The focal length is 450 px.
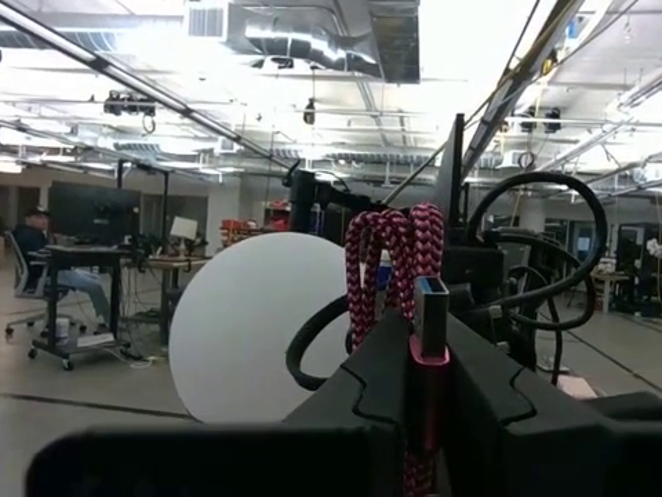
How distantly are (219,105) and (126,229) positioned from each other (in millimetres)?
2135

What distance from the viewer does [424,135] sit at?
547.0cm

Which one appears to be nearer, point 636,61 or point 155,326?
point 636,61

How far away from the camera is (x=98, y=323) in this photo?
4.22m

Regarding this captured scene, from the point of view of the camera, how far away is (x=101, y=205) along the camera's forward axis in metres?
4.11

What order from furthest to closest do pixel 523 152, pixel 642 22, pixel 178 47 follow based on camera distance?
1. pixel 523 152
2. pixel 178 47
3. pixel 642 22

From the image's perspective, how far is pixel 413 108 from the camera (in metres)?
5.04

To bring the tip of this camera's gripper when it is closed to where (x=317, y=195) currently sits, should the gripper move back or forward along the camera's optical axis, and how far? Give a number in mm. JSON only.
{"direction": "forward", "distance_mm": 897}

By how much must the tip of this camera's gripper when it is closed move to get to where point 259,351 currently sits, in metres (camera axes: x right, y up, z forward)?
(-0.076, -0.061, 0.250)

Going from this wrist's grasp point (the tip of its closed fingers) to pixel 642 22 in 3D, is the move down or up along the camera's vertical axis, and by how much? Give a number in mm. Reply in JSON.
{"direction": "up", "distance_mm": 1730}

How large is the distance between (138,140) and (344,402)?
20.832 feet

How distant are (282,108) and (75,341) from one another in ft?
10.86

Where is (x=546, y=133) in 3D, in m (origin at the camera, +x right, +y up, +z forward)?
(2.582, 1.380, 5.097)

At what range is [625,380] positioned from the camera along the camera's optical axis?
351.4cm

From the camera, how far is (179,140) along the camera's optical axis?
5782 millimetres

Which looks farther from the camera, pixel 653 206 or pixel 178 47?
pixel 653 206

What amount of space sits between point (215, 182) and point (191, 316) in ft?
18.45

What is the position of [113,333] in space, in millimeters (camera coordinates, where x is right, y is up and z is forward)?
(-1900, -750, 4127)

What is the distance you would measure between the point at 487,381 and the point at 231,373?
12.52 inches

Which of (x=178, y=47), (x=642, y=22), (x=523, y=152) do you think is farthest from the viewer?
(x=523, y=152)

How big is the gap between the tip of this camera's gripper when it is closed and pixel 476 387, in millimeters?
43

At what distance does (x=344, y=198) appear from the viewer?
3.513ft

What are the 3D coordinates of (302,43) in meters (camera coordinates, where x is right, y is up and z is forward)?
(-0.217, 1.635, 3.608)

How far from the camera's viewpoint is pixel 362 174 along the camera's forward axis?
564.2 centimetres

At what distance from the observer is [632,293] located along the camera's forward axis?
563.9 cm

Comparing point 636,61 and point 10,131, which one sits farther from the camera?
point 10,131

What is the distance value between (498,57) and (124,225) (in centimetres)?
359.2
